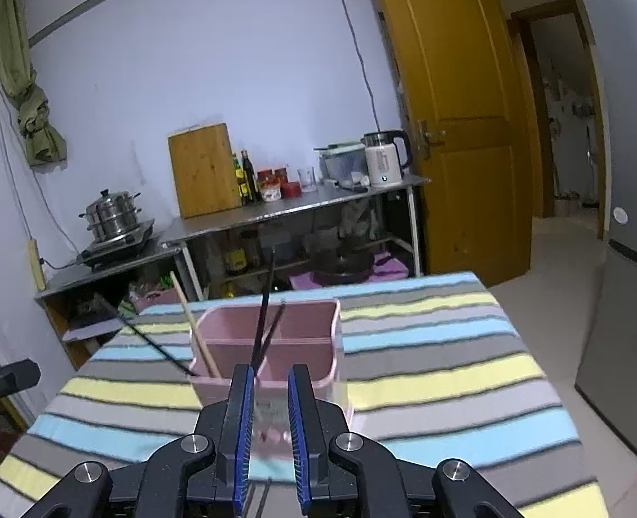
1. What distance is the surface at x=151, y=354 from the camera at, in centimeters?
53.5
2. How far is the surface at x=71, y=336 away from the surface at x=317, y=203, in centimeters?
126.4
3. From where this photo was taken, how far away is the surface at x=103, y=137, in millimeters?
1469
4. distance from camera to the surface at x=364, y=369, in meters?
0.435
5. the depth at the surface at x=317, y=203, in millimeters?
1401
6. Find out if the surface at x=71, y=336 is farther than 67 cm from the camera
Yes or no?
yes
